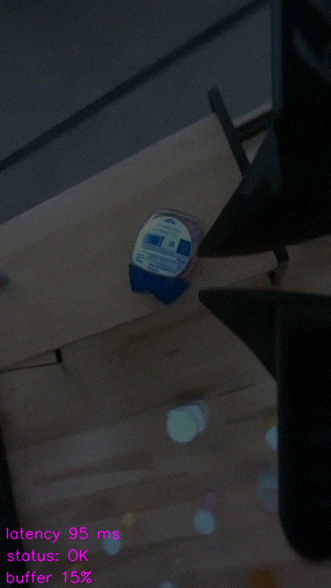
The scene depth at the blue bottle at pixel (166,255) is 0.31 m.
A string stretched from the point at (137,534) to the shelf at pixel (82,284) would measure 0.40 m.
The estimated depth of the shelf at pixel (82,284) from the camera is 0.37 m.
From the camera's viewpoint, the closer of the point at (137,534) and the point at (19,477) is the point at (137,534).
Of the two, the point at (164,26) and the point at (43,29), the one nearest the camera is the point at (164,26).
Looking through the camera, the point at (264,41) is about 1.33 m away.
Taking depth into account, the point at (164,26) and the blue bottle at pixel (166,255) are 1.80 m apart.
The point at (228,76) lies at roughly 1.36 m from the camera.
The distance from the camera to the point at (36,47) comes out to 1.80 m.
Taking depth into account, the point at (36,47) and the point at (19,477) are 2.29 m apart.
